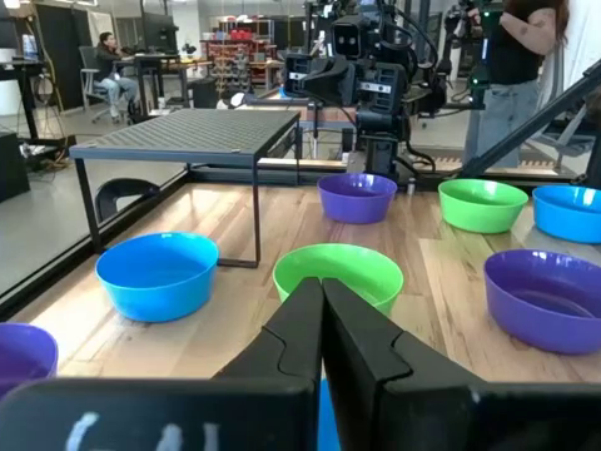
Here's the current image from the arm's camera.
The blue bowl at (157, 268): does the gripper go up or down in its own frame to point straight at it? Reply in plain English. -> In the gripper's frame, pointing straight at the blue bowl at (157, 268) requires the gripper to move down.
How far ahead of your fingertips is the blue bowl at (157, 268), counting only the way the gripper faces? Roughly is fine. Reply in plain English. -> The gripper's remaining advance to be level with the blue bowl at (157, 268) is 314 millimetres.
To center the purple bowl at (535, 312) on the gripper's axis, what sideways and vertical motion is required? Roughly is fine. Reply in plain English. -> The sideways and vertical offset from the gripper's axis to the purple bowl at (535, 312) is 188 millimetres to the right and 119 millimetres down.
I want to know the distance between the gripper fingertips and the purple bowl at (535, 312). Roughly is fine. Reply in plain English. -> The distance separating the purple bowl at (535, 312) from the fingertips is 291 millimetres.
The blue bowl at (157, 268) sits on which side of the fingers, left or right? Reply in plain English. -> From the hand's current position, the blue bowl at (157, 268) is to the left.
